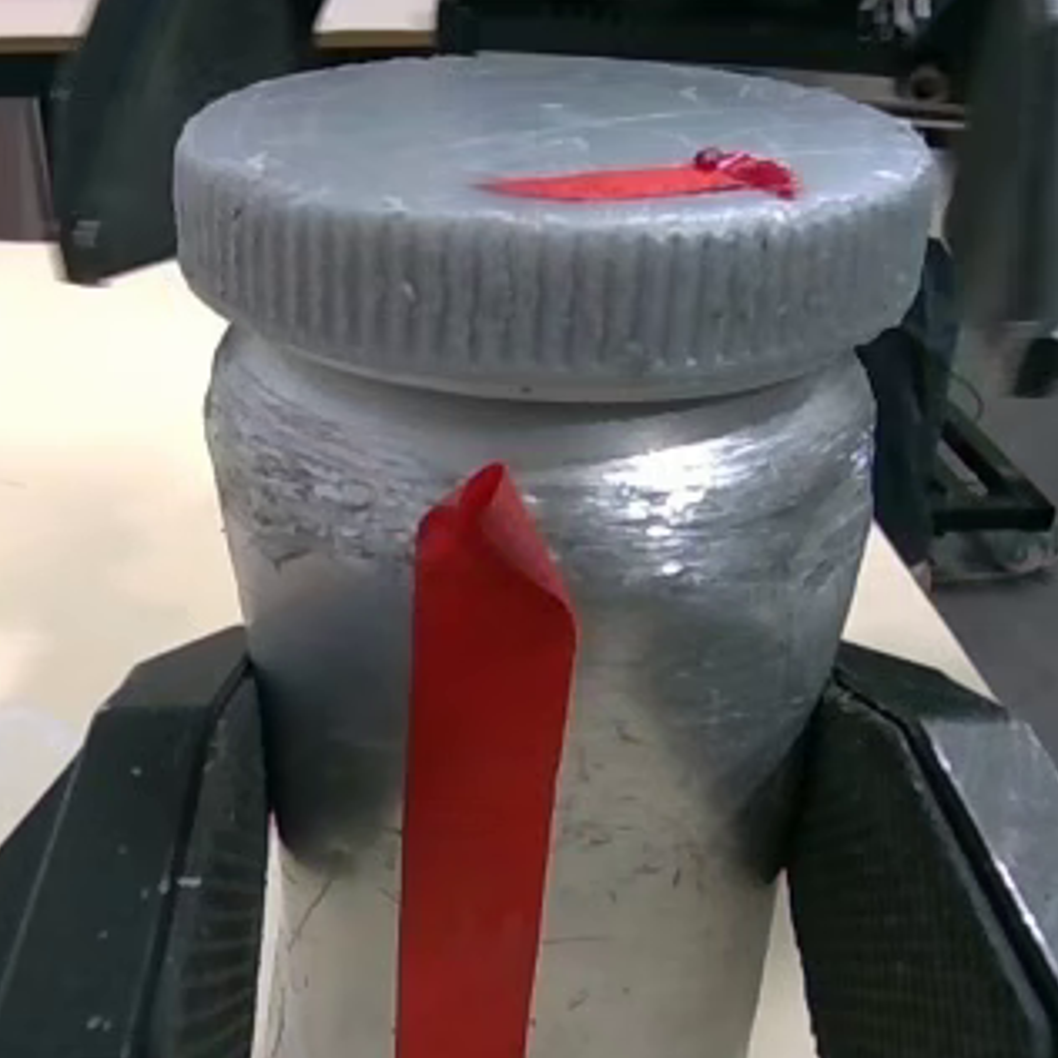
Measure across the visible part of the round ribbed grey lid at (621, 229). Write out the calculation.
Real size ≈ 4.3 cm
Edge pixels: (179, 229), (929, 229)
Apparent size = 929 - 179 = 750 px
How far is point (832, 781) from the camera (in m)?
0.086
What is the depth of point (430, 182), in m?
0.071
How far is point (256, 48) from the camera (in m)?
0.135
